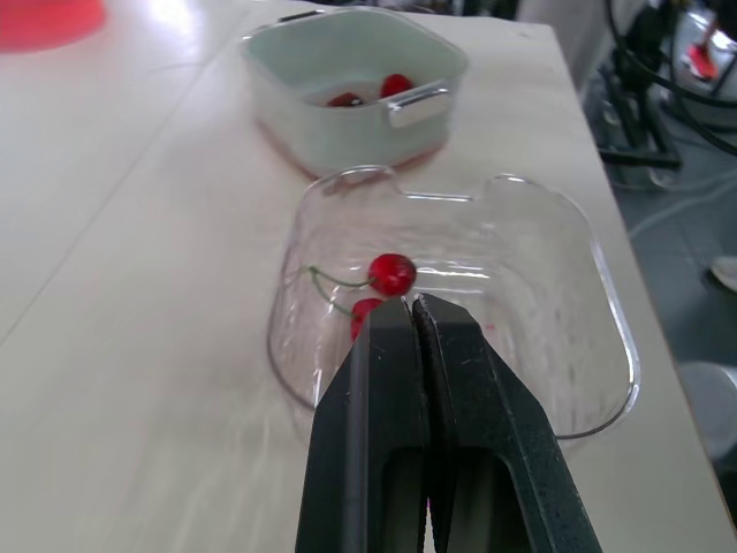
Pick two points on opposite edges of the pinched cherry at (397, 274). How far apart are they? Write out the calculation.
Actual size: about 2.8 cm
Edges: (369, 274), (416, 274)
Size in the image = 416 - 369 = 47 px
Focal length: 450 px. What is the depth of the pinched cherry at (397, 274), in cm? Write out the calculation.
Depth = focal length * actual size / size in the image = 450 * 2.8 / 47 = 26.8 cm
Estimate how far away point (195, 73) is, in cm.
46.5
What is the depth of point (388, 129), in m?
0.32
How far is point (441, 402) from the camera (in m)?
0.06
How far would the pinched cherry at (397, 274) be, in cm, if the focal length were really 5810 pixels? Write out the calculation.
Depth = focal length * actual size / size in the image = 5810 * 2.8 / 47 = 346.1 cm
